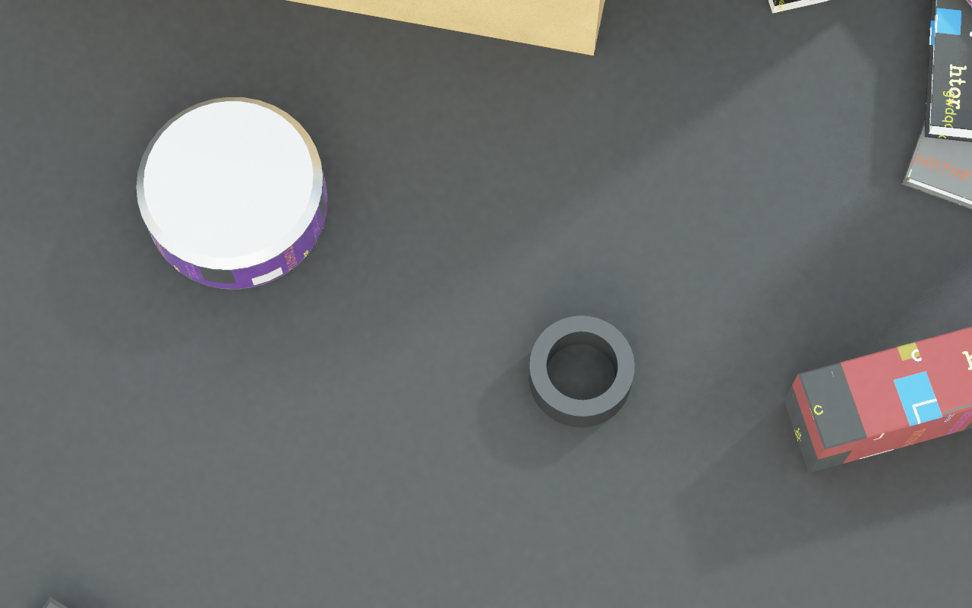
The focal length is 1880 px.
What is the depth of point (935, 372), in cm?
81.2
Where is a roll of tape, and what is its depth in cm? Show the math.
Position in the image: (593, 337)
Edge pixels: (576, 427), (586, 316)
Span in the image = sqrt((586 - 576)^2 + (427 - 316)^2) = 111 px
Physical span ≈ 5.0 cm
Depth = focal length * physical span / span in the image = 1880 * 5.0 / 111 = 84.7 cm
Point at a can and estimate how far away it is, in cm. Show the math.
Position in the image: (232, 192)
Edge pixels: (191, 106), (277, 278)
Span in the image = sqrt((277 - 191)^2 + (278 - 106)^2) = 192 px
Physical span ≈ 8.8 cm
Depth = focal length * physical span / span in the image = 1880 * 8.8 / 192 = 86.2 cm
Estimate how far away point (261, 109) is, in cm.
86.3
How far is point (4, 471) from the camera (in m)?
0.844
